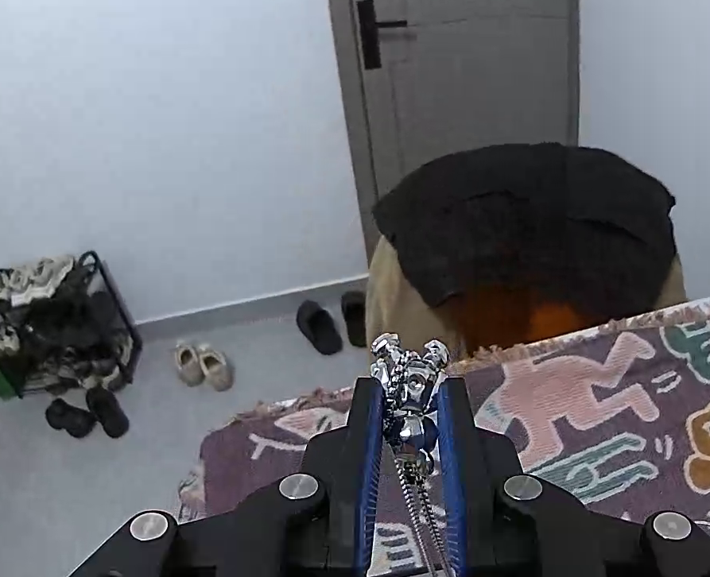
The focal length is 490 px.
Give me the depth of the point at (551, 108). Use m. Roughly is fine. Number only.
1.7

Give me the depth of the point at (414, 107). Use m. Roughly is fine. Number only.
1.6

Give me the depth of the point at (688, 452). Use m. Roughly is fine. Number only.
0.4

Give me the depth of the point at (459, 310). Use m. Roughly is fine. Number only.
0.7

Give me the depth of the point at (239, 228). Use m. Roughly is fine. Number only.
1.8

